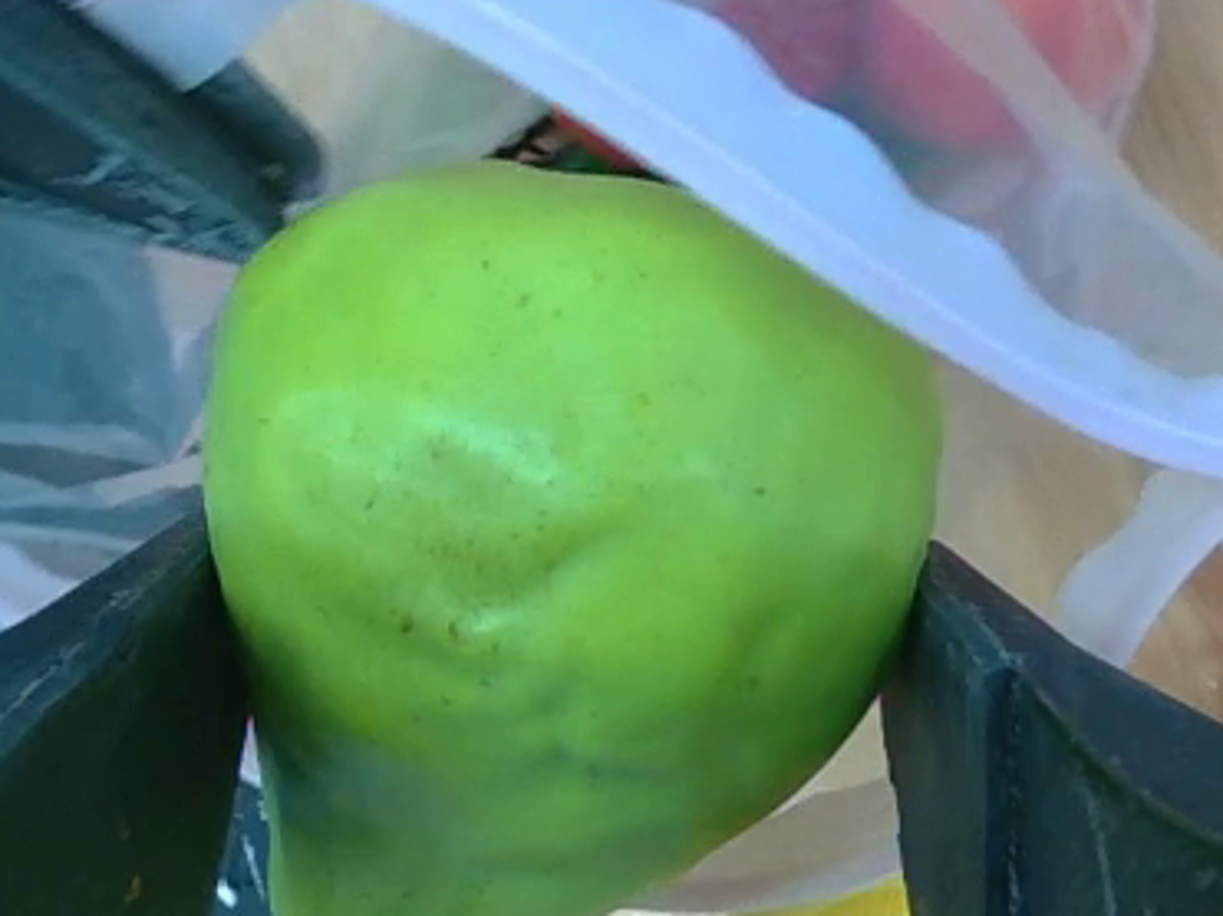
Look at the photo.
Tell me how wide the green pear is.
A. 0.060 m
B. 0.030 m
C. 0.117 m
A

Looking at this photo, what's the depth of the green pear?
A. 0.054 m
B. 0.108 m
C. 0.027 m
B

